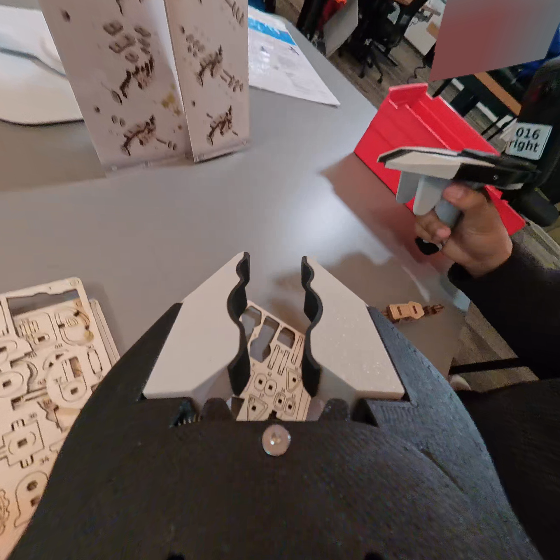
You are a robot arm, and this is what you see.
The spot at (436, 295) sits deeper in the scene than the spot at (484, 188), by 0.099 meters.
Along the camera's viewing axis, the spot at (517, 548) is 0.040 meters out.
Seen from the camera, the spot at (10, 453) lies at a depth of 0.119 meters.
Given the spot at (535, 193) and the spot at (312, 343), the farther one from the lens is the spot at (535, 193).
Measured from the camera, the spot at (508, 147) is 0.266 meters away.
